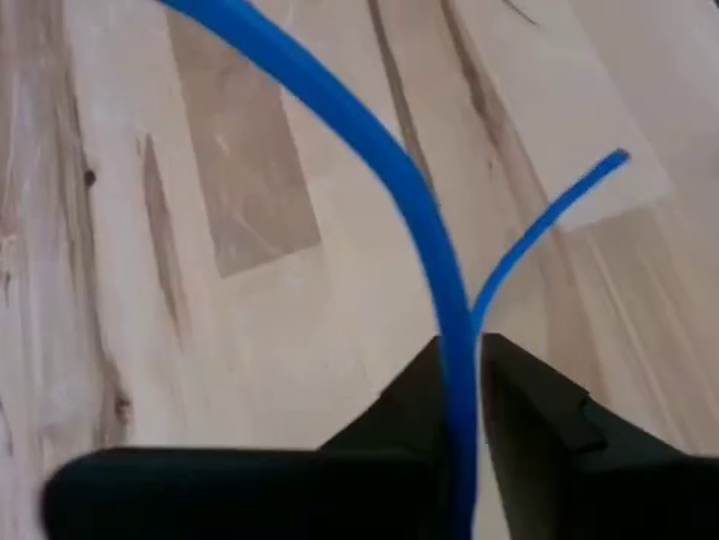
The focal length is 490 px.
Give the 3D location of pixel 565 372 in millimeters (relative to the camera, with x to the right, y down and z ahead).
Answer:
(70, 35, 158)

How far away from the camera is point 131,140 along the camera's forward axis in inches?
9.12

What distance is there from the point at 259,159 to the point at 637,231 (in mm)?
154

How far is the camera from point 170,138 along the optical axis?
0.23 m

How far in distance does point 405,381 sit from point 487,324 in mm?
101

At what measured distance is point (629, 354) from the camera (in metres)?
0.15

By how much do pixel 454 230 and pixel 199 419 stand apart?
0.12 metres

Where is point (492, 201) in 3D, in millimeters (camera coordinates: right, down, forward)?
(51, -26, 183)

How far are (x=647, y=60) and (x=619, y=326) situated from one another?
0.365 feet

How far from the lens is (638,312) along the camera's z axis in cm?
15.8

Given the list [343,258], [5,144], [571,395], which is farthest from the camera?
[5,144]

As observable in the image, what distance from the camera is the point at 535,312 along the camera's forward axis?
16.7 cm

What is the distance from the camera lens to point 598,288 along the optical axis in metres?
0.16

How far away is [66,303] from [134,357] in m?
0.04

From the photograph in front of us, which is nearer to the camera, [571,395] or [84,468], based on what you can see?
[84,468]

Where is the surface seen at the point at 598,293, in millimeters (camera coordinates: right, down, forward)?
(85, 8, 163)

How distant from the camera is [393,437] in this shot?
6.0cm

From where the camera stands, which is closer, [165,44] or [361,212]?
[361,212]

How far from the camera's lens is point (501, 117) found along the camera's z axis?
0.632ft

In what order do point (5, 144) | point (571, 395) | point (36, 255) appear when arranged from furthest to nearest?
point (5, 144), point (36, 255), point (571, 395)

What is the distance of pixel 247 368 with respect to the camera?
186 millimetres

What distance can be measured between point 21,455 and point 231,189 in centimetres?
12.9
